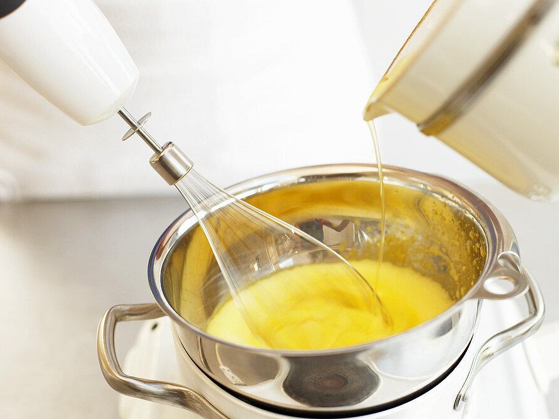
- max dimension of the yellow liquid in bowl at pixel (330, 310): 159 mm
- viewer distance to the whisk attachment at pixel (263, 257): 542 mm
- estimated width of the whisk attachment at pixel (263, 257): 62 mm
